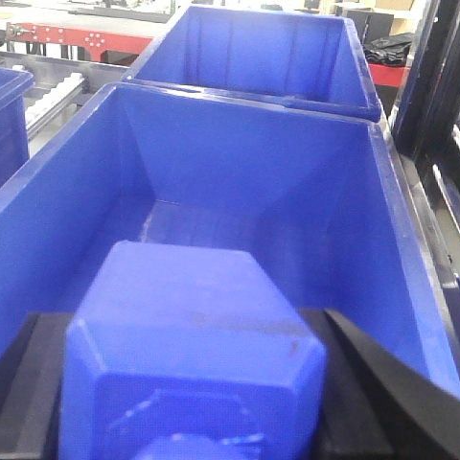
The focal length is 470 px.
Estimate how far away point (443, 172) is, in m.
0.886
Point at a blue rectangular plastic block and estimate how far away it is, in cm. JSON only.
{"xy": [297, 61], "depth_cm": 103.9}
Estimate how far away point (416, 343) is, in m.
0.314
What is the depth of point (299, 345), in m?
0.072
